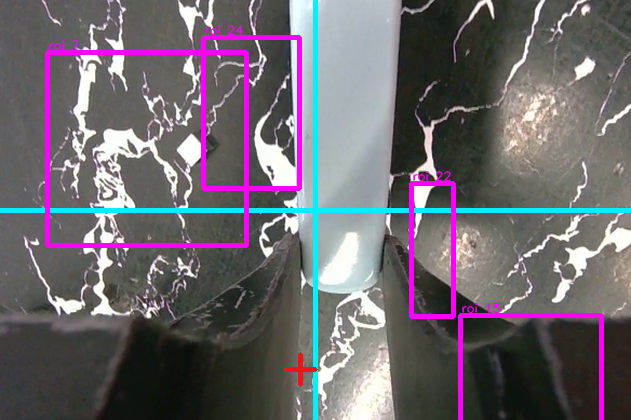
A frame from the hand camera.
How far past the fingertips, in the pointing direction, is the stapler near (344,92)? Along the tool axis, the stapler near (344,92) sits beyond the tool tip by 13 millimeters.
